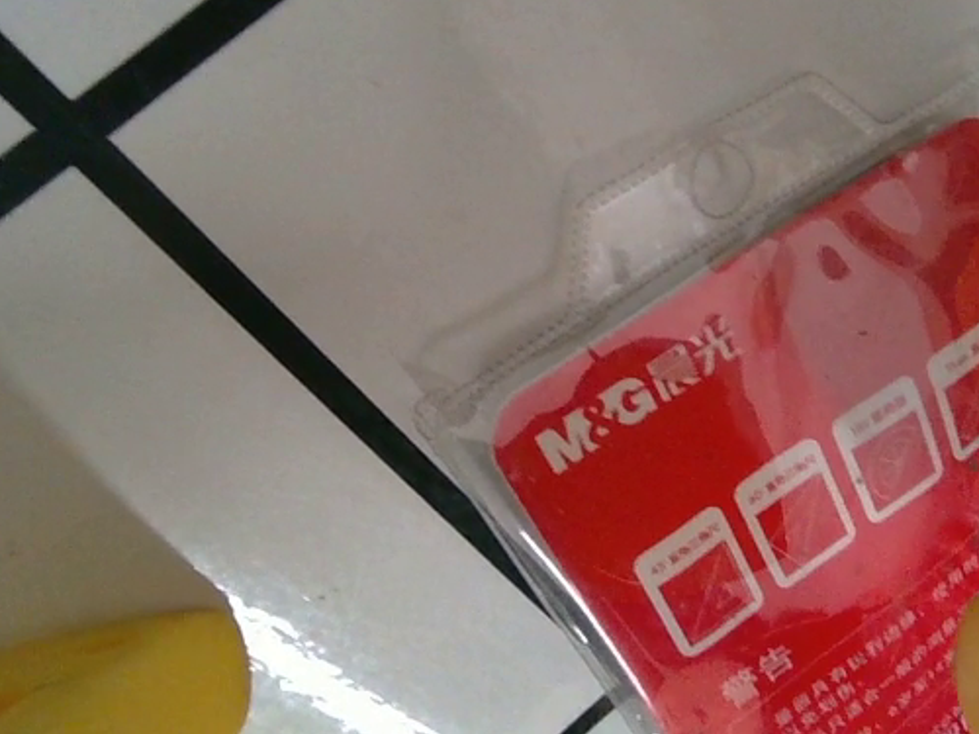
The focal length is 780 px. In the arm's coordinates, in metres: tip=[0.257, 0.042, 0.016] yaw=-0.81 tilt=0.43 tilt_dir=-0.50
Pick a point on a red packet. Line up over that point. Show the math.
Red packet: at (797, 466)
Spot straight below the gripper: (582, 622)
Error right in the picture ≈ 0.030 m
Error up in the picture ≈ 0.016 m
Picture right, in the arm's axes = (cos(yaw), sin(yaw)) = (cos(-0.81), sin(-0.81)) = (0.689, -0.724)
Picture up, in the arm's axes = (-sin(yaw), cos(yaw)) = (0.724, 0.689)
Move = error right · picture right + error up · picture up = 0.030 · (0.689, -0.724) + 0.016 · (0.724, 0.689) = (0.032, -0.011) m
Target = tip + move = (0.257, 0.042) + (0.032, -0.011) = (0.289, 0.031) m
Distance to move = √(0.032² + (-0.011)²) = 0.034 m
Lined up to begin with (within 0.02 m)? 0.034 ≥ 0.02, so no
